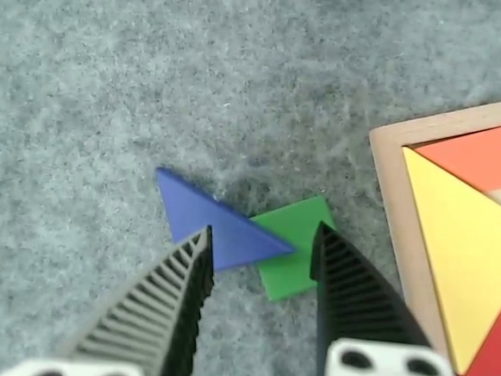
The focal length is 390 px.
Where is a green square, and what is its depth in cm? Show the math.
Pixel: (297, 248)
Edges: (283, 207), (310, 288)
Apparent size = sqrt((310 - 283)^2 + (288 - 207)^2) = 85 px
Real size: about 3.5 cm
Depth = focal length * real size / apparent size = 390 * 3.5 / 85 = 16.1 cm
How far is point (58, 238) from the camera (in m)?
0.172
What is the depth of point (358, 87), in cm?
17.7
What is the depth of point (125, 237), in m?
0.172
